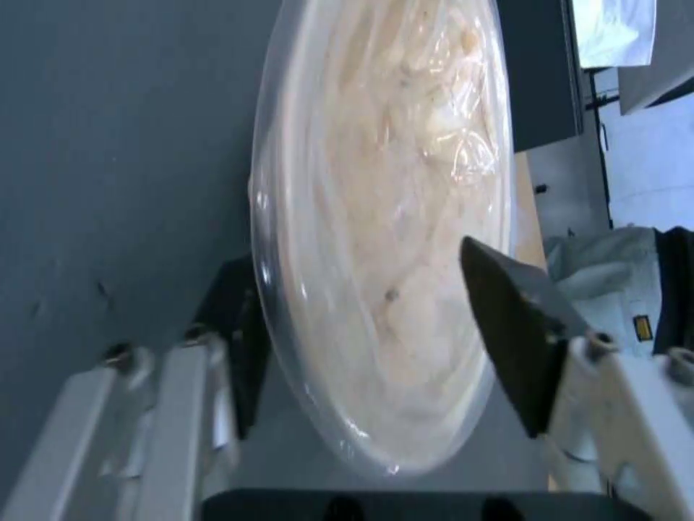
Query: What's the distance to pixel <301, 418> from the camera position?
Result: around 15.9 centimetres
